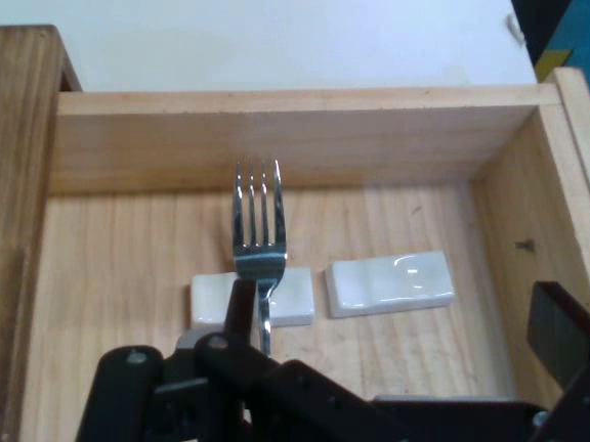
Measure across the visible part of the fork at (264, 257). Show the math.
Actual span ≈ 3.1 cm
Endpoints: (235, 259), (286, 256)
Span in the image = sqrt((286 - 235)^2 + (259 - 256)^2) = 51 px
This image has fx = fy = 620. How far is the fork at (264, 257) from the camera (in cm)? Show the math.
Distance = focal length * actual span / span in the image = 620 * 3.1 / 51 = 37.7 cm
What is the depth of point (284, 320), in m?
0.37
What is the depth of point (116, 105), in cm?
34.3
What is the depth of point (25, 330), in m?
0.27
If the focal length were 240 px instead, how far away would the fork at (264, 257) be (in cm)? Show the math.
Distance = focal length * actual span / span in the image = 240 * 3.1 / 51 = 14.6 cm
